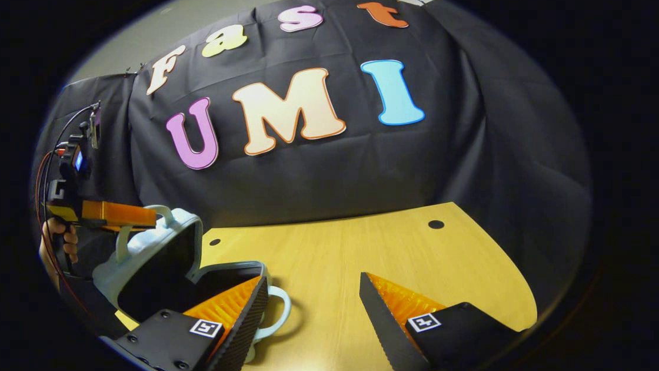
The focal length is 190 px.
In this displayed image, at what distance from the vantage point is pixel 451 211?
2.116 feet

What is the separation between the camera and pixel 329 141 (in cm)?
66.6

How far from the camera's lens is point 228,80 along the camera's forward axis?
1.915 ft

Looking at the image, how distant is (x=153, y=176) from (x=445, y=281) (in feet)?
4.212

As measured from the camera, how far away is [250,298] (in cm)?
9.9

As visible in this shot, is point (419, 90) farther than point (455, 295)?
Yes

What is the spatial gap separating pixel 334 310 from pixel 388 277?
6.34 inches

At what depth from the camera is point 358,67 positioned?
601mm

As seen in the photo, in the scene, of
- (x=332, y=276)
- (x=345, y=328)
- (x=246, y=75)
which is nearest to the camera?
(x=345, y=328)

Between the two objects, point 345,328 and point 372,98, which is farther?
point 372,98

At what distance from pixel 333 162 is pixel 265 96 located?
39.4 centimetres

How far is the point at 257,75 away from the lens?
59.3cm

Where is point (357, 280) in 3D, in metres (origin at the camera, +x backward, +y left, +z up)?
(-0.413, -0.076, -0.264)

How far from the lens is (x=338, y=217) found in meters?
0.751

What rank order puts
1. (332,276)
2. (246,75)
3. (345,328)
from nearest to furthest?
1. (345,328)
2. (332,276)
3. (246,75)

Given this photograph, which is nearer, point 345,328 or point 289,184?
point 345,328

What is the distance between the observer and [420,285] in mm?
351

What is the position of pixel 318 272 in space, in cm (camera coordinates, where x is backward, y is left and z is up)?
(-45.7, 2.7, -26.6)

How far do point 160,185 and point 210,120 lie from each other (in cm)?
50.0

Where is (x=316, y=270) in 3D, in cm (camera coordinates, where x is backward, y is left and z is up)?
(-46.9, 3.1, -26.2)

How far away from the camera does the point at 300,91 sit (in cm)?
62.1

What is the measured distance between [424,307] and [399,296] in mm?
22

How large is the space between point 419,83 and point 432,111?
13.7 centimetres
